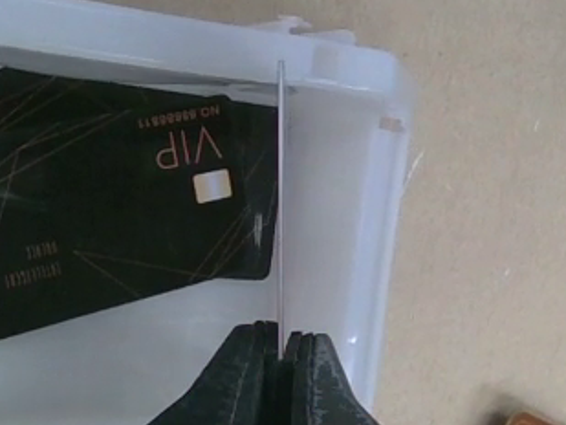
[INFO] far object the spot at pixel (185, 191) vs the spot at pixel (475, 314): the spot at pixel (475, 314)
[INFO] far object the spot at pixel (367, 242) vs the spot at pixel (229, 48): the spot at pixel (367, 242)
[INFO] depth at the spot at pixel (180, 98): 223 millimeters
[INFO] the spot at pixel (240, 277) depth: 242 millimeters
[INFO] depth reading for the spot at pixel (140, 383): 240 millimeters
